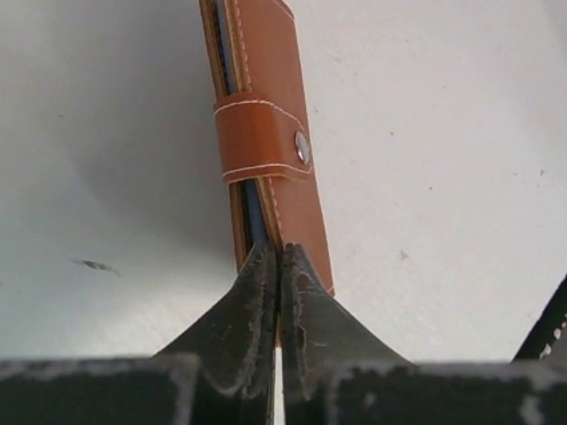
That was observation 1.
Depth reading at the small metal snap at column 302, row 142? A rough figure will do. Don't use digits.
One hundred sixty-six millimetres

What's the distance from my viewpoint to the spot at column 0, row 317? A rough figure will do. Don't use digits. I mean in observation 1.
One hundred sixty-six millimetres

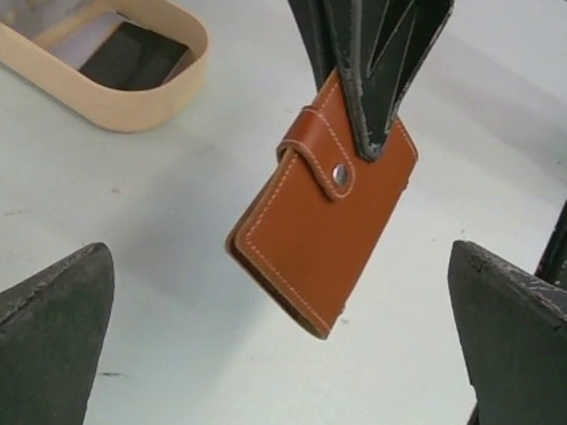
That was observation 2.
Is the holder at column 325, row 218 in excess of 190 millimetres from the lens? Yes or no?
Yes

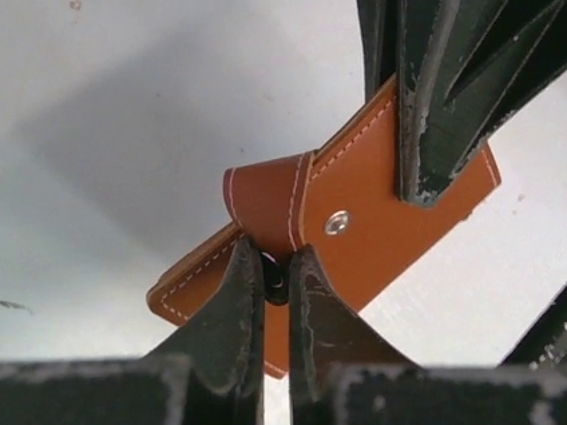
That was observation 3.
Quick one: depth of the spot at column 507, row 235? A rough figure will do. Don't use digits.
Three hundred millimetres

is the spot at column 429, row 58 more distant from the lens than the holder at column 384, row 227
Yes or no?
No

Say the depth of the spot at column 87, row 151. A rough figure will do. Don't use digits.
Two hundred twenty millimetres

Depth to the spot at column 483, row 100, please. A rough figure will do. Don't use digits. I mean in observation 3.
One hundred fifty-four millimetres

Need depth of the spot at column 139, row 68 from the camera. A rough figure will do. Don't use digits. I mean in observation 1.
One hundred ninety-four millimetres

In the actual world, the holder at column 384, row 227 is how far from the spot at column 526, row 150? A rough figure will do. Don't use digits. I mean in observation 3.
One hundred seventy-five millimetres

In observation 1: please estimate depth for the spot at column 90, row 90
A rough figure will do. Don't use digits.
One hundred eighty-four millimetres

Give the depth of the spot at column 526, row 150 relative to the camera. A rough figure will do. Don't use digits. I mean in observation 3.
Three hundred nine millimetres

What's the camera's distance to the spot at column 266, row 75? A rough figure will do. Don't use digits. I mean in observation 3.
Two hundred fifty-one millimetres

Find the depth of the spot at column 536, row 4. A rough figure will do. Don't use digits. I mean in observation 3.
One hundred thirty-three millimetres

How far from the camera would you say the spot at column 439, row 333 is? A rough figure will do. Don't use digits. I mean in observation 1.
Two hundred sixty-five millimetres

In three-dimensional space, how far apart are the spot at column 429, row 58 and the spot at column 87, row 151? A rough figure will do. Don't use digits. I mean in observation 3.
One hundred forty-one millimetres

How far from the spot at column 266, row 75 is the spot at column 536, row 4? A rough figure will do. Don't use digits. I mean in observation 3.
One hundred thirty-six millimetres

